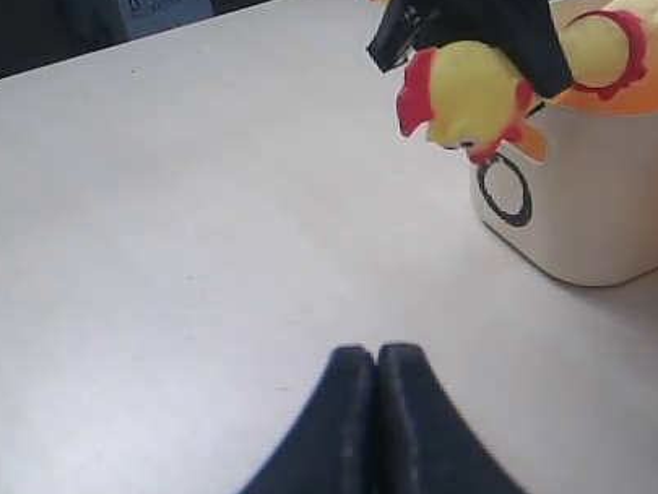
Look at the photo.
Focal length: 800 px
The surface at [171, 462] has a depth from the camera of 46.9 cm.
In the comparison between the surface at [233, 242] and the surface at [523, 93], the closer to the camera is the surface at [523, 93].
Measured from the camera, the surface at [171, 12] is 181.9 cm away.
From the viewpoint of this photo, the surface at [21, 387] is 52.8 cm away.
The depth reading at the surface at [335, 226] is 63.8 cm.
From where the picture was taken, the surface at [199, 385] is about 51.4 cm away.
